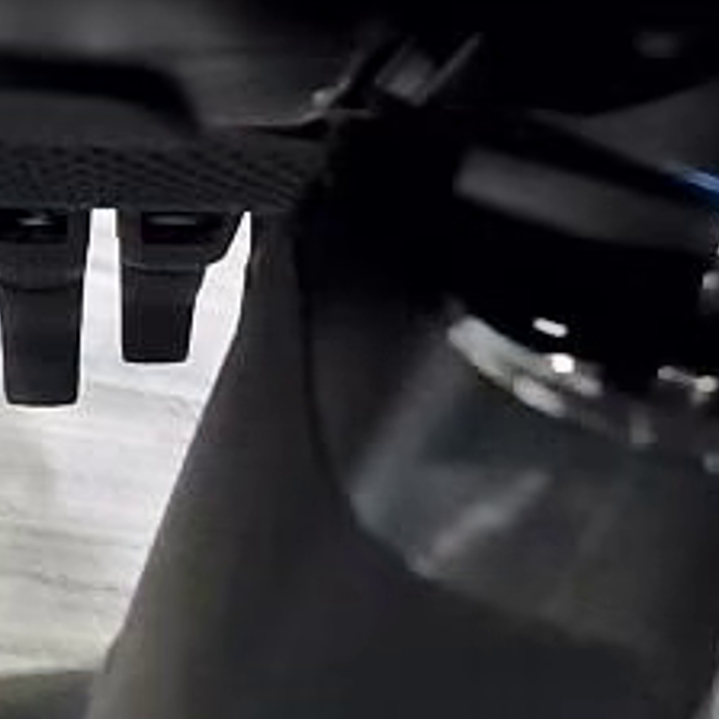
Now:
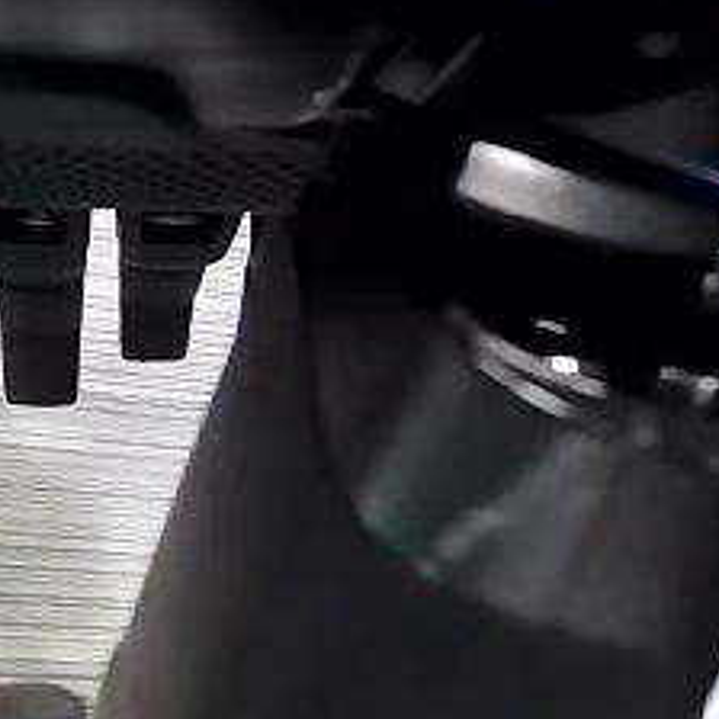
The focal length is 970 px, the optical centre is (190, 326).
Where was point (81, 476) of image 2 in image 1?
[153, 478]
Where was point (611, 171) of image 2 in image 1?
on the gripper
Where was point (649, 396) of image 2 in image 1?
on the gripper
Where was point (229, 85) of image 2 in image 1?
on the gripper
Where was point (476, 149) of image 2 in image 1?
moved
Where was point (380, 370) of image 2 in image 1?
on the gripper
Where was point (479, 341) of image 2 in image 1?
on the gripper
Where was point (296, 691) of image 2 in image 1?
on the gripper
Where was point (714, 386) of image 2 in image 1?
on the gripper
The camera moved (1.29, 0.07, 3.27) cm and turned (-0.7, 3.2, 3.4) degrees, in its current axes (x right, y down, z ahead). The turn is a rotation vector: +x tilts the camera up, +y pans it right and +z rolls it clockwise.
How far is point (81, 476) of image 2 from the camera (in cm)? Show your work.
Same point in image 1: (153, 478)
Lens distortion: small
Without the rotation = (153, 478) rotated by (0.7, -3.2, -3.4) degrees = (107, 470)
Shift in x = 107 - 81 = 26 px
Pixels from centre = 107 - 190 = -83 px
Depth = (focal length * move right - pixels from centre * move ahead) / shift = (970 * 1.29 - (-83) * 3.27) / 26 = (1251.3 - (-271.41)) / 26 = 1522.71 / 26 = 58.6 cm
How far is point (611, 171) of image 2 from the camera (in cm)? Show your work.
Same point in image 1: it moves with the camera, so can't triangulate
Estimated depth ~ 7.0 cm
